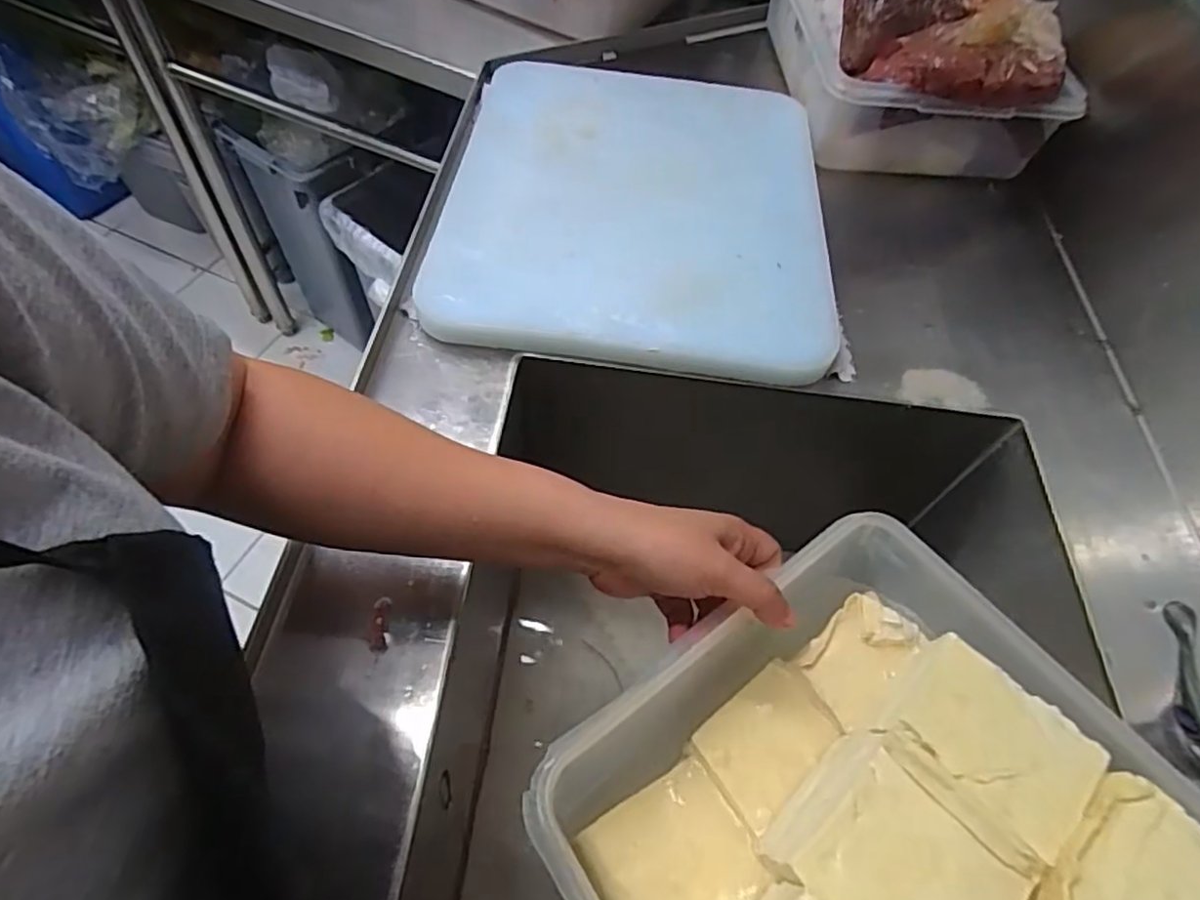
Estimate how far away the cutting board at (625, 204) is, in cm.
62.2
